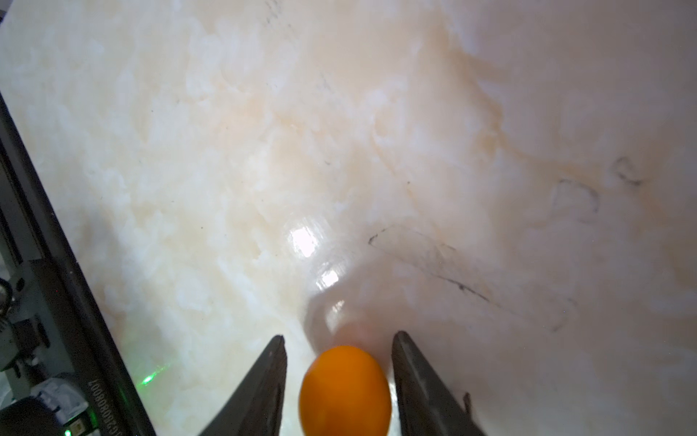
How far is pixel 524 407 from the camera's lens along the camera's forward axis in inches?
3.36

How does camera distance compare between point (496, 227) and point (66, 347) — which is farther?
point (66, 347)

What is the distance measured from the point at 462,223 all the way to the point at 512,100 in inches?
1.68

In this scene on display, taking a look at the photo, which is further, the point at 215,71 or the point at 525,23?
the point at 215,71

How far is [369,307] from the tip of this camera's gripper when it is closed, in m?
0.019

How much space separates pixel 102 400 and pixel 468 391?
0.629 ft

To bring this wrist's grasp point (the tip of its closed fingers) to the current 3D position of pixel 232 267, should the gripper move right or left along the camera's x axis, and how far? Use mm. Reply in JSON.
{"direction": "left", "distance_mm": 51}

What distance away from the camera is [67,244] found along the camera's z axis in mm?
158

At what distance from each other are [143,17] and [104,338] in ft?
0.575

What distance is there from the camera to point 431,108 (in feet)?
0.300

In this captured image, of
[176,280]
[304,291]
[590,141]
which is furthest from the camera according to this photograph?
[176,280]

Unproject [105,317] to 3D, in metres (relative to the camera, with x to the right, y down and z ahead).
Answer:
(-0.143, 0.063, 0.149)

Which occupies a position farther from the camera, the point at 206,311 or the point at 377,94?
the point at 206,311

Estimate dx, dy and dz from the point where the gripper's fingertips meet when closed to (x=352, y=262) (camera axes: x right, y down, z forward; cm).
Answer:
(0.6, -2.9, 0.8)

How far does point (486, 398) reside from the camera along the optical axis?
89 millimetres

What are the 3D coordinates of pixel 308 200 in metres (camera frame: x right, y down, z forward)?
(-0.014, -0.003, 0.107)

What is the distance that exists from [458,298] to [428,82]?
76 millimetres

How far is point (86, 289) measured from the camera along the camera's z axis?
6.05 inches

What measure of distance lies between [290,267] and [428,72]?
9.3 centimetres

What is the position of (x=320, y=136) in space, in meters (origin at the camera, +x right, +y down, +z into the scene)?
(-0.008, -0.028, 0.104)

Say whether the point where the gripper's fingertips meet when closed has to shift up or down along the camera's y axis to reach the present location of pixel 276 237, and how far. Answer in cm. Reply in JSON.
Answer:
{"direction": "up", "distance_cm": 3.7}

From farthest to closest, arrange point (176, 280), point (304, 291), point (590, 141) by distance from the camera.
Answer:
point (176, 280) > point (304, 291) > point (590, 141)

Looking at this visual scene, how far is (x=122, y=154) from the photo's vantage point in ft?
0.459

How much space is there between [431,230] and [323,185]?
47 millimetres

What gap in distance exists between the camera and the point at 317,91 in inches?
4.11

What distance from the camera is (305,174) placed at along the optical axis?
0.351 feet

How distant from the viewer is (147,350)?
13.9 centimetres
